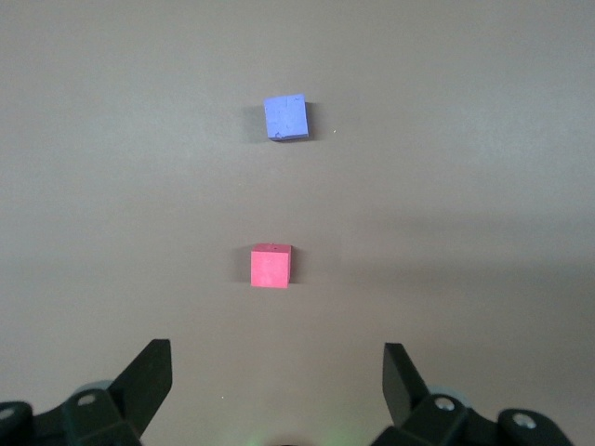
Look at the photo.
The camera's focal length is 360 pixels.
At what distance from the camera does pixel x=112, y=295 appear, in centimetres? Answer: 65.6 centimeters.
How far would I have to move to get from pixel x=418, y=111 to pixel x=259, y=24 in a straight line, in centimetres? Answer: 29.2 centimeters.
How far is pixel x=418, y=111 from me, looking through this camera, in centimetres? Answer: 58.7 centimeters.
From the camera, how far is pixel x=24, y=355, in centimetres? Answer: 68.1 centimeters.
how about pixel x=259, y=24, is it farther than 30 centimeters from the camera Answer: Yep.
